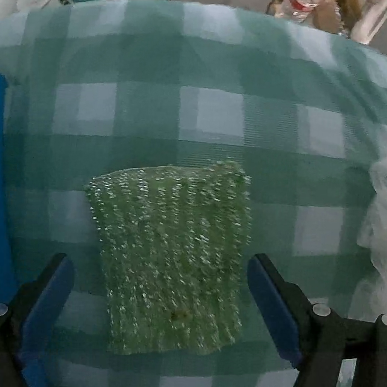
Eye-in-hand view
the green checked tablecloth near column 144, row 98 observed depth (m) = 0.13
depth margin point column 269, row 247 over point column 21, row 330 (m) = 0.08
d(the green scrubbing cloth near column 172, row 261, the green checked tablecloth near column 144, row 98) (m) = 0.08
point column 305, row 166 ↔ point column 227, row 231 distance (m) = 0.06
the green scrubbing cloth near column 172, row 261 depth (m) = 0.12
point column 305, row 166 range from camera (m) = 0.14
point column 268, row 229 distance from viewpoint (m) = 0.14
